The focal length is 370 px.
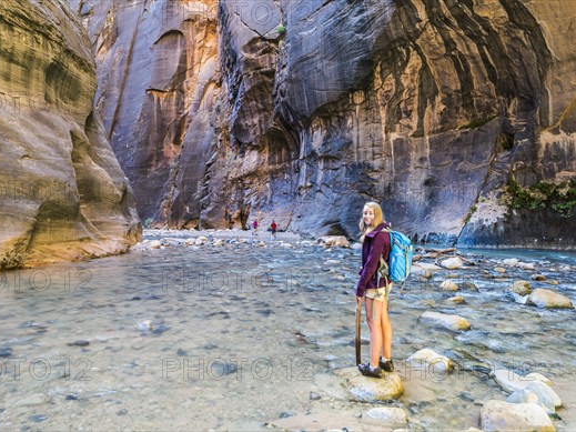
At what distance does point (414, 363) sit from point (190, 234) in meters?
26.0

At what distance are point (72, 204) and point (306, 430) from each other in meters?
9.45

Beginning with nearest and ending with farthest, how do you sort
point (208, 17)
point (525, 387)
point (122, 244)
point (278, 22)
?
point (525, 387) → point (122, 244) → point (278, 22) → point (208, 17)

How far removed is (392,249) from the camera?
117 inches

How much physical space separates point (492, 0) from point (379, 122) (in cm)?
750

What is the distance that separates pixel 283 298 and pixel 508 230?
14.3 meters

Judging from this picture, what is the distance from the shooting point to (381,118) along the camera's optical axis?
21732mm

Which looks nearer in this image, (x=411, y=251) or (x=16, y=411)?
(x=16, y=411)

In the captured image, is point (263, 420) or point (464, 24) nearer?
point (263, 420)

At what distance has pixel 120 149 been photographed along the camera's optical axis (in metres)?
48.6

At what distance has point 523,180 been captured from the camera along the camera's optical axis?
17.0 meters

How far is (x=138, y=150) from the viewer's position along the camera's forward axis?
47.3 m

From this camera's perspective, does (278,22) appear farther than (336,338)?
Yes

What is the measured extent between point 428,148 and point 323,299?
55.0 feet

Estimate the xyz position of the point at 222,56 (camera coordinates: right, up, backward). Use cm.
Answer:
(-698, 1693, -3915)

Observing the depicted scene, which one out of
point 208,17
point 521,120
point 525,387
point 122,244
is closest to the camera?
point 525,387

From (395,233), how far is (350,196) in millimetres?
19730

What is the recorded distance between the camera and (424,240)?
18.9 m

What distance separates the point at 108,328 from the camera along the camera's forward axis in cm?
408

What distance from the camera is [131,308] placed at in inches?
197

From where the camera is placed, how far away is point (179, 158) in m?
45.4

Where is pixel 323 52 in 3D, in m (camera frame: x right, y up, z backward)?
(2.08, 9.70, -22.27)

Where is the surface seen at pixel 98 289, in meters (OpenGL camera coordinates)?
(-3.21, -1.24, -6.15)
